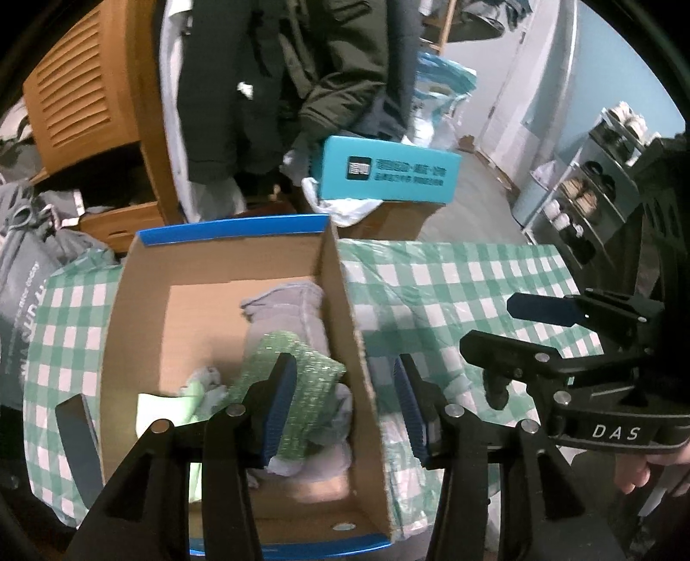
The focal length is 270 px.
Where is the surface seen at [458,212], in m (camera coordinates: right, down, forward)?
(0.557, -0.379, 1.152)

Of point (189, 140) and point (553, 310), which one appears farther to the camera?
point (189, 140)

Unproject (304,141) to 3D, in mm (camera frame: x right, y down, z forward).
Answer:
(-76, -295, 459)

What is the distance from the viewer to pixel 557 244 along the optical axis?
99.4 cm

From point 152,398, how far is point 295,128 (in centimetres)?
58.1

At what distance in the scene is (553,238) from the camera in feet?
3.346

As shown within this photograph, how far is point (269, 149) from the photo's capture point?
0.484 metres

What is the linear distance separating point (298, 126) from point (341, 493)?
0.670 meters

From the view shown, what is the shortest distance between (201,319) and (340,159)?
388 mm

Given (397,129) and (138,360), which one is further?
(397,129)

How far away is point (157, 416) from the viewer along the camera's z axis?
18.3cm

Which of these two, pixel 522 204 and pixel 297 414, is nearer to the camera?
pixel 297 414

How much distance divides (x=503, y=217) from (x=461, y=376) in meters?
1.278

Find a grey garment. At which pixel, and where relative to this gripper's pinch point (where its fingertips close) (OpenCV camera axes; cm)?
(289, 311), offset (-5.5, -1.4, 13.4)

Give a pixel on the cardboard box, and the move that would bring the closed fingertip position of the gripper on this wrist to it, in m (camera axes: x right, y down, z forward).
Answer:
(129, 327), offset (-0.218, 0.003, 0.072)

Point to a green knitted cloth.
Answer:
(301,375)

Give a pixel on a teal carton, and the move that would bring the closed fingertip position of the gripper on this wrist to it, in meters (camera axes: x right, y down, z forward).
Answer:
(388, 172), offset (0.097, -0.289, 0.390)

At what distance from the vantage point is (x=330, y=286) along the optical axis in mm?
274

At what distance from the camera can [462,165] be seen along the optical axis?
1474mm

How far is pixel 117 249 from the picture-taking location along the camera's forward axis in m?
0.651

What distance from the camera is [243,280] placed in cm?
33.8
